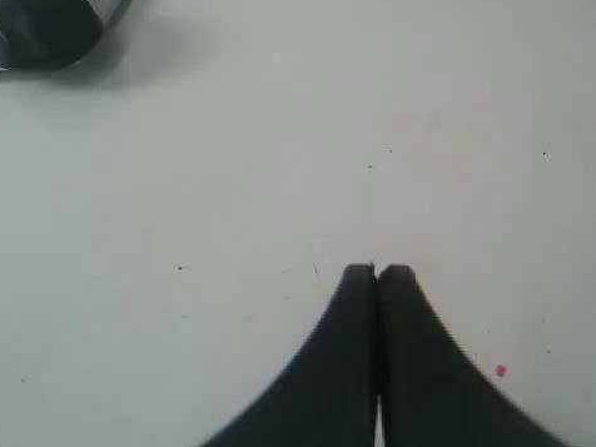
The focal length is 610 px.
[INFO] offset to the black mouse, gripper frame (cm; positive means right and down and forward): -20, -1, 28
